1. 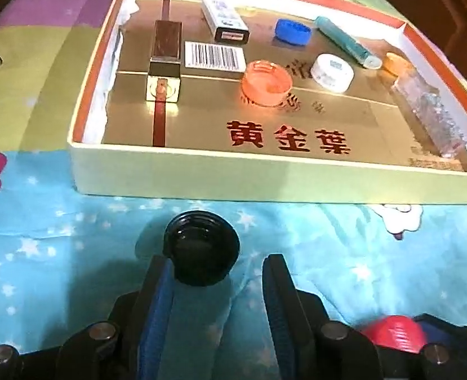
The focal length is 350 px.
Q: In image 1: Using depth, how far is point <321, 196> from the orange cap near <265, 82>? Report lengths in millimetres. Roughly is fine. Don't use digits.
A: Eighty-four millimetres.
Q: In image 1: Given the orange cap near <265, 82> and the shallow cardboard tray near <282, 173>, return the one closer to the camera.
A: The shallow cardboard tray.
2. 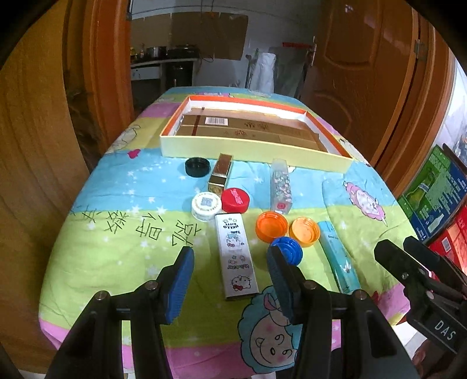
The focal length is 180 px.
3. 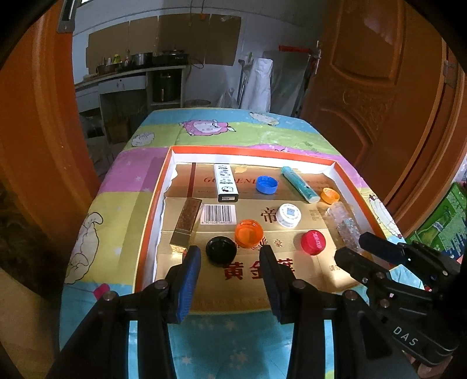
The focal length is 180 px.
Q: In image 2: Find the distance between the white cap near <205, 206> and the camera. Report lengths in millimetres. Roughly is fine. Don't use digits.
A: One hundred seventy millimetres.
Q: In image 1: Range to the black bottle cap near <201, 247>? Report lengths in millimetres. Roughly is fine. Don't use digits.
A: One hundred forty millimetres.
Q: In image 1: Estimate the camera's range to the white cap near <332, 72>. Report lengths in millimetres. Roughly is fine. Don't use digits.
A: Two hundred twenty-six millimetres.
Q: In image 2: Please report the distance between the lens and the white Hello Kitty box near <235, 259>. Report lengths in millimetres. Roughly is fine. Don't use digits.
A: One hundred thirty-seven millimetres.
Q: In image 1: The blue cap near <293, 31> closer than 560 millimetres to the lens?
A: Yes.
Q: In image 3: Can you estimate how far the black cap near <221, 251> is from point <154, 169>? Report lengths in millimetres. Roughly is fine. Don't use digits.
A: One hundred seventy-nine millimetres.
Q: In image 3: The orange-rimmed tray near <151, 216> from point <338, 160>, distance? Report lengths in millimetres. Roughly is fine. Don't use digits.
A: Four hundred twenty-eight millimetres.
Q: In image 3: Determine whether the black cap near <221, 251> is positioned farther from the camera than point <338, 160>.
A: No.
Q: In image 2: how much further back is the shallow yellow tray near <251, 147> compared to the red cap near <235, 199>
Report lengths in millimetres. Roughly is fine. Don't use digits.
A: Forty-eight millimetres.
